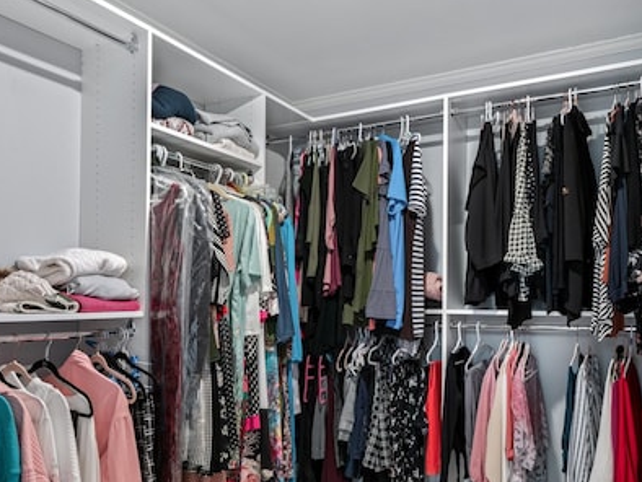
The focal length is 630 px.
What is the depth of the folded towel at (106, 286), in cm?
221.9
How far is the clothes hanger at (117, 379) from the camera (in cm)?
225.7
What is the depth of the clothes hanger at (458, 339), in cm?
334.0
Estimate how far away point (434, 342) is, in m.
3.42
